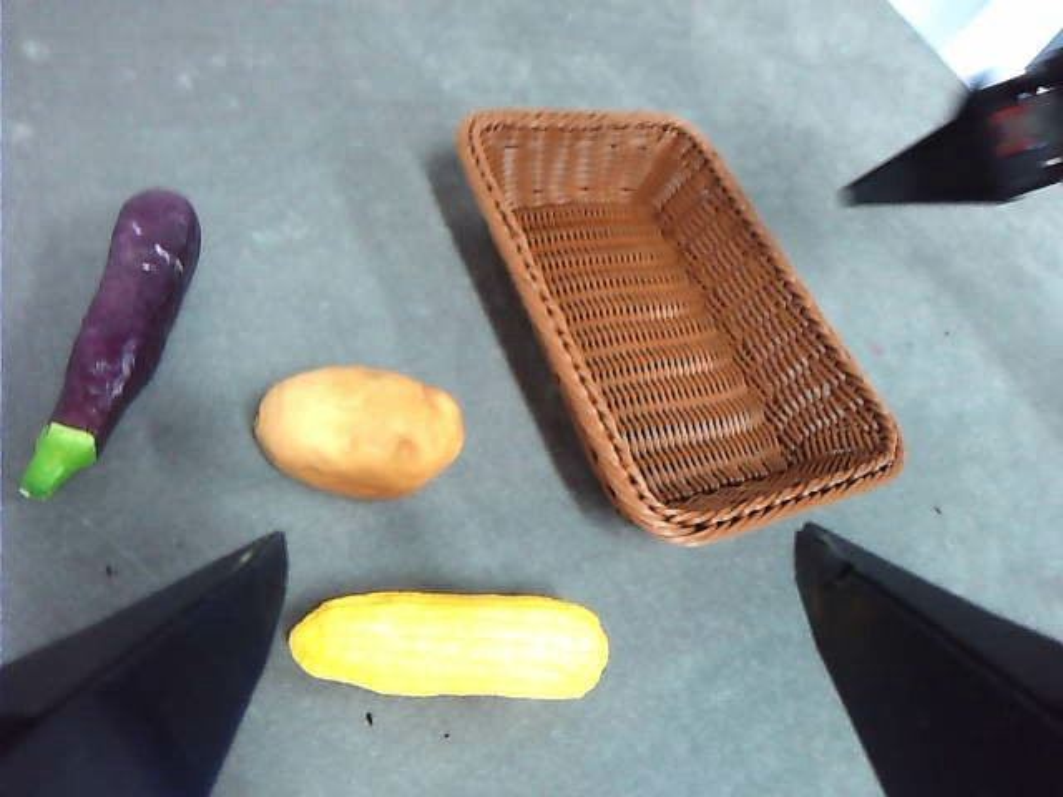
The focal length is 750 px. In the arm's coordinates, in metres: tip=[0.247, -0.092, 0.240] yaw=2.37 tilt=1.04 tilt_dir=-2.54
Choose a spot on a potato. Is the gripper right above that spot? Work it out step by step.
Potato: at (362, 432)
Going straight down, the gripper lands at: (366, 794)
Offset right in the picture ≈ -0.029 m
Offset up in the picture ≈ 0.130 m
Picture right, in the arm's axes = (cos(yaw), sin(yaw)) = (cos(2.37), sin(2.37)) = (-0.717, 0.697)
Picture up, in the arm's axes = (-sin(yaw), cos(yaw)) = (-0.697, -0.717)
Move = offset right × picture right + offset up × picture up = -0.029 × (-0.717, 0.697) + 0.130 × (-0.697, -0.717) = (-0.070, -0.113) m
Goal = tip + move = (0.247, -0.092) + (-0.070, -0.113) = (0.177, -0.205) m
Distance to move = √((-0.070)² + (-0.113)²) = 0.133 m
Lined up (within 0.02 m)? 0.133 ≥ 0.02, so no
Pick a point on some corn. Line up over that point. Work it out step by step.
Corn: at (392, 643)
Going straight down, the gripper lands at: (366, 794)
Offset right in the picture ≈ -0.001 m
Offset up in the picture ≈ 0.047 m
Picture right, in the arm's axes = (cos(yaw), sin(yaw)) = (cos(2.37), sin(2.37)) = (-0.717, 0.697)
Picture up, in the arm's axes = (-sin(yaw), cos(yaw)) = (-0.697, -0.717)
Move = offset right × picture right + offset up × picture up = -0.001 × (-0.717, 0.697) + 0.047 × (-0.697, -0.717) = (-0.032, -0.034) m
Goal = tip + move = (0.247, -0.092) + (-0.032, -0.034) = (0.215, -0.126) m
Distance to move = √((-0.032)² + (-0.034)²) = 0.047 m
Lined up before moving (within 0.02 m)? 0.047 ≥ 0.02, so no
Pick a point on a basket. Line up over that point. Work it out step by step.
Basket: at (724, 414)
Going straight down, the gripper lands at: (366, 794)
Offset right in the picture ≈ 0.190 m
Offset up in the picture ≈ 0.222 m
Picture right, in the arm's axes = (cos(yaw), sin(yaw)) = (cos(2.37), sin(2.37)) = (-0.717, 0.697)
Picture up, in the arm's axes = (-sin(yaw), cos(yaw)) = (-0.697, -0.717)
Move = offset right × picture right + offset up × picture up = 0.190 × (-0.717, 0.697) + 0.222 × (-0.697, -0.717) = (-0.291, -0.027) m
Goal = tip + move = (0.247, -0.092) + (-0.291, -0.027) = (-0.044, -0.119) m
Distance to move = √((-0.291)² + (-0.027)²) = 0.292 m
Lined up before moving (within 0.02 m)? 0.292 ≥ 0.02, so no
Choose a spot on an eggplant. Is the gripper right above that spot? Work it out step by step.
Eggplant: at (127, 322)
Going straight down, the gripper lands at: (366, 794)
Offset right in the picture ≈ -0.138 m
Offset up in the picture ≈ 0.177 m
Picture right, in the arm's axes = (cos(yaw), sin(yaw)) = (cos(2.37), sin(2.37)) = (-0.717, 0.697)
Picture up, in the arm's axes = (-sin(yaw), cos(yaw)) = (-0.697, -0.717)
Move = offset right × picture right + offset up × picture up = -0.138 × (-0.717, 0.697) + 0.177 × (-0.697, -0.717) = (-0.024, -0.223) m
Goal = tip + move = (0.247, -0.092) + (-0.024, -0.223) = (0.223, -0.315) m
Distance to move = √((-0.024)² + (-0.223)²) = 0.224 m
Lined up (within 0.02 m)? 0.224 ≥ 0.02, so no
